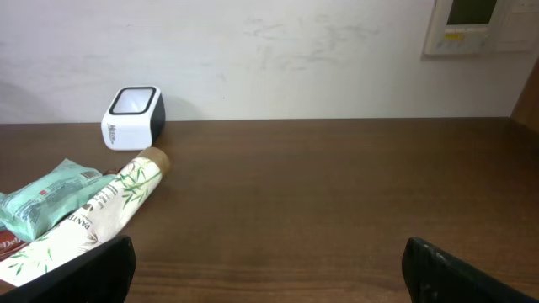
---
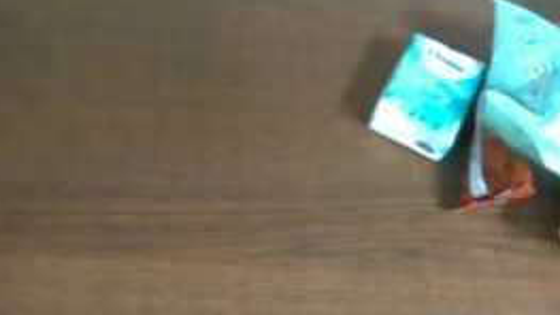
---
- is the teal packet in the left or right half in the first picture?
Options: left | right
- left
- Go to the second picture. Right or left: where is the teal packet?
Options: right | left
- right
